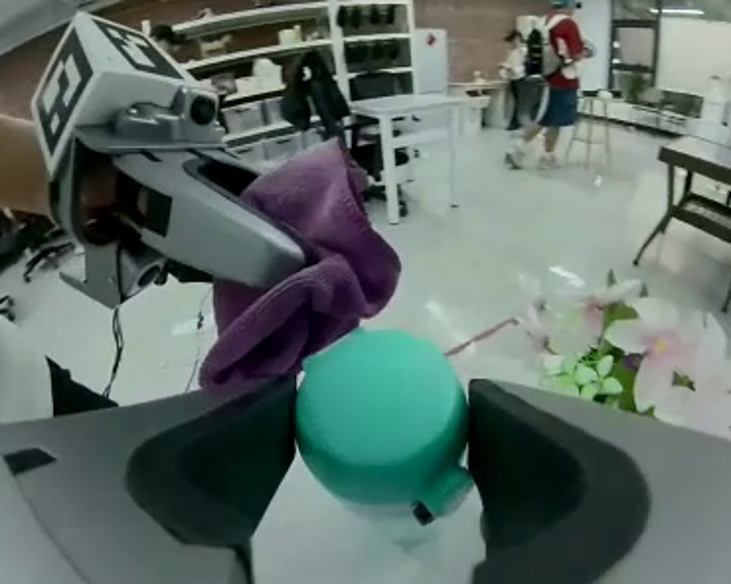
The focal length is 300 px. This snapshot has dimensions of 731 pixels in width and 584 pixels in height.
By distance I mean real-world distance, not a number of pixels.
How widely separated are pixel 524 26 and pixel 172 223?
6.365 meters

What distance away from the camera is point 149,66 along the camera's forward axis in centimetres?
11.5

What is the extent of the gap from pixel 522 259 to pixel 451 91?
3.508m

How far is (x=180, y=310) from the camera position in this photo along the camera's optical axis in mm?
1606

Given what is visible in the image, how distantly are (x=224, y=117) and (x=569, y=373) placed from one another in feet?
12.221

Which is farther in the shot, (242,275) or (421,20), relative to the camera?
(421,20)

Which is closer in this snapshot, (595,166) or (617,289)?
(617,289)

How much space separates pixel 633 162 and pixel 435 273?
2.976 m

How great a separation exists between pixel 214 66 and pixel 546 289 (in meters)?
3.761

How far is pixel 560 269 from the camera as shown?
4.642ft

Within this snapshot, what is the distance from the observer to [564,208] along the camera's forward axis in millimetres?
1872

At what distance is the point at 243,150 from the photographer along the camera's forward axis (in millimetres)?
3019

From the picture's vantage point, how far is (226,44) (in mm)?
2377

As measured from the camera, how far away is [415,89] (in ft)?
10.715

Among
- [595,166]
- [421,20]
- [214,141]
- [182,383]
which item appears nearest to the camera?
[214,141]

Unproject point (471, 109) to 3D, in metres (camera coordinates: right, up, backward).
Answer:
(1.551, 2.636, -3.702)

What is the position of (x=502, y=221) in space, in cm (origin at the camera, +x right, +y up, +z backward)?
(92.1, 45.0, -185.1)

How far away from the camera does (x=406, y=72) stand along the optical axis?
3100 millimetres

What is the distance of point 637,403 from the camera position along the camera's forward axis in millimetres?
136

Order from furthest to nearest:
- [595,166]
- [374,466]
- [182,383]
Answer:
[595,166] → [182,383] → [374,466]

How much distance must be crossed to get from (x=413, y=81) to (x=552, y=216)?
2651 mm

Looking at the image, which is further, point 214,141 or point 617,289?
point 617,289

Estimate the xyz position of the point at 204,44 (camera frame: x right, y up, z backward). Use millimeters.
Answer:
(-1759, 2502, -2284)
